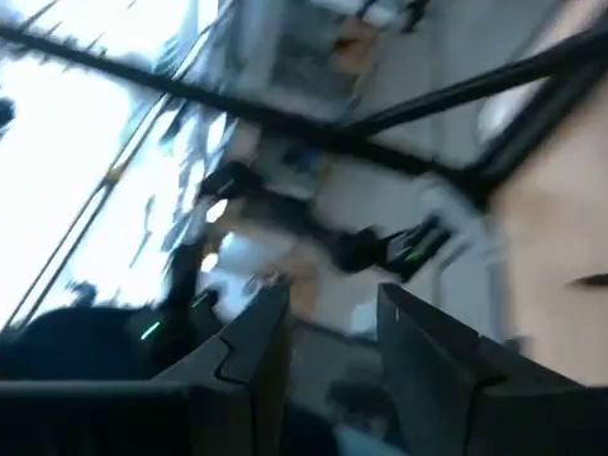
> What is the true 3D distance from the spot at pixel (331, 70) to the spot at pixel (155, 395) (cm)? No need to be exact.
Approximately 530 centimetres.
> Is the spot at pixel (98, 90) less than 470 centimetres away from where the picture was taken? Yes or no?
Yes.
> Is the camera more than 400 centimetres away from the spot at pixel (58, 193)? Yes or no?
No.
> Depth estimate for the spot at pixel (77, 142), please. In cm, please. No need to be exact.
Approximately 301 centimetres.
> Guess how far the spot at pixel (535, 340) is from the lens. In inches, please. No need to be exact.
Approximately 16 inches.
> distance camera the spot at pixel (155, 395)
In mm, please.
Approximately 34 millimetres.
